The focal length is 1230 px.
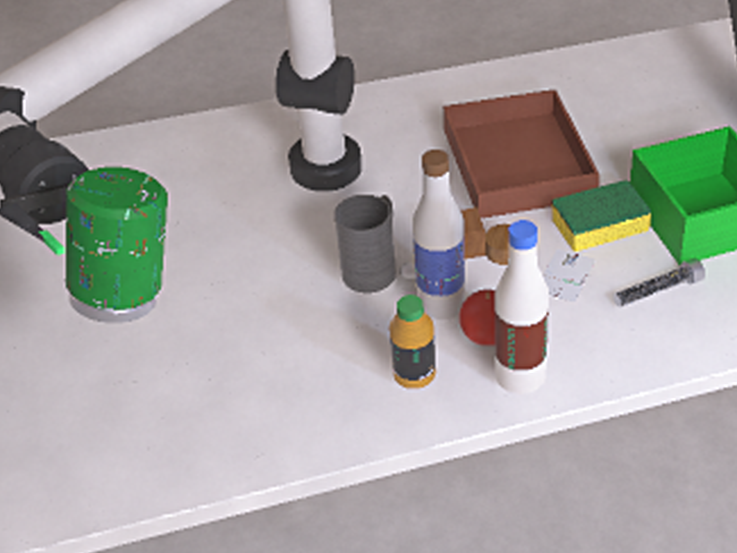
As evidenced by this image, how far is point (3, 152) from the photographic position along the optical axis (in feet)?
4.055

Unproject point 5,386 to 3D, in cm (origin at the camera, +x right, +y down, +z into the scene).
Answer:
(-42.0, 12.9, 150.5)

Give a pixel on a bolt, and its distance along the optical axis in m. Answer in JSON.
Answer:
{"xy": [663, 282], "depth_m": 1.517}

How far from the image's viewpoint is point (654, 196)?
1.592 metres

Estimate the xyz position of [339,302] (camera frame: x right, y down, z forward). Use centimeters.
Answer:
(-3.6, 3.3, 156.6)

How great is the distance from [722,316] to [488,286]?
0.298 metres

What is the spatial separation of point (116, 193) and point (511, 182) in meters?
0.721

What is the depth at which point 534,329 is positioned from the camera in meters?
1.361

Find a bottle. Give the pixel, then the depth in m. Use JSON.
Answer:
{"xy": [411, 343], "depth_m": 1.398}

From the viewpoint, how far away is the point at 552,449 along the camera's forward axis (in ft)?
8.220

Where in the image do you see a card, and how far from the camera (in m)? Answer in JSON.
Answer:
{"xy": [568, 275], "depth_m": 1.571}

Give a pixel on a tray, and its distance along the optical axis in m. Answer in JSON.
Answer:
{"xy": [518, 152], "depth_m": 1.759}

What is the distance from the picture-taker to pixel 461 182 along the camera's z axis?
5.654 feet

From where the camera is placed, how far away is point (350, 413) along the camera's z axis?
1.432 m

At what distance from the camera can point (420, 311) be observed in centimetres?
138.5

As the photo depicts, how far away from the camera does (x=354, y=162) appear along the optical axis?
172.0 cm
